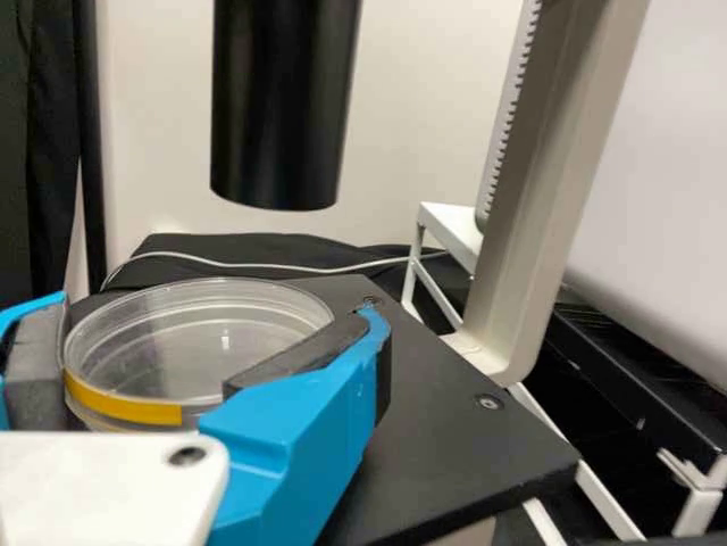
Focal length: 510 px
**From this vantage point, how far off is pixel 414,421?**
7.9 inches

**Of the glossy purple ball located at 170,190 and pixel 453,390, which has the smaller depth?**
I don't see a glossy purple ball.

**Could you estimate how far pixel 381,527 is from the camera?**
6.1 inches

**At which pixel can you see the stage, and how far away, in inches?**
454,456, 7.4 inches

